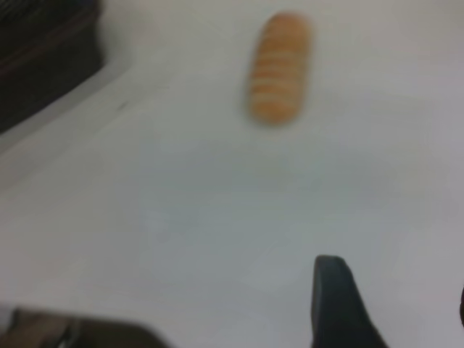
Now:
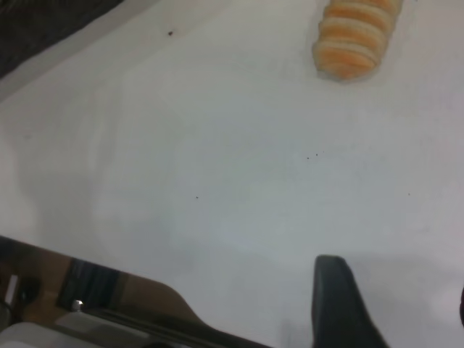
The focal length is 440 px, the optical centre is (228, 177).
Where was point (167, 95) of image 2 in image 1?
[123, 155]
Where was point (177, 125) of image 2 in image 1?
[135, 179]
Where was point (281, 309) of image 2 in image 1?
[247, 333]
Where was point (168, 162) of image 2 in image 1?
[128, 212]
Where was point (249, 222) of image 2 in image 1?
[208, 256]
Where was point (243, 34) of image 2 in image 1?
[186, 101]
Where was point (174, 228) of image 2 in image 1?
[138, 272]
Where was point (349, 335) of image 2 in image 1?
on the gripper
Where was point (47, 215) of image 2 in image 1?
[10, 278]
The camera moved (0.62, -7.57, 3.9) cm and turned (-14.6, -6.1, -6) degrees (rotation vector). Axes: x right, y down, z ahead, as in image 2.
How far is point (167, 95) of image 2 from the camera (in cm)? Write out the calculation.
Match in image 1: (123, 155)
Lens distortion: small
With the camera's turn undone = (123, 155) rotated by (14.6, 6.1, 6) degrees = (177, 31)
Parallax in y = 31 − 95 = -64 px
Pixels from centre = 31 − 177 = -146 px
Depth = (focal length × move down − pixels from centre × move ahead) / parallax = (440 × (-7.57) − (-146) × 3.9) / (-64) = (-3330.8 − (-569.4)) / (-64) = -2761.4 / (-64) = 43.1 cm
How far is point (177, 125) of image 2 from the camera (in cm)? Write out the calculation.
Match in image 1: (135, 179)
Lens distortion: small
With the camera's turn undone = (135, 179) rotated by (14.6, 6.1, 6) degrees = (187, 58)
Parallax in y = 58 − 125 = -67 px
Pixels from centre = 58 − 177 = -119 px
Depth = (focal length × move down − pixels from centre × move ahead) / parallax = (440 × (-7.57) − (-119) × 3.9) / (-67) = (-3330.8 − (-464.1)) / (-67) = -2866.7 / (-67) = 42.8 cm
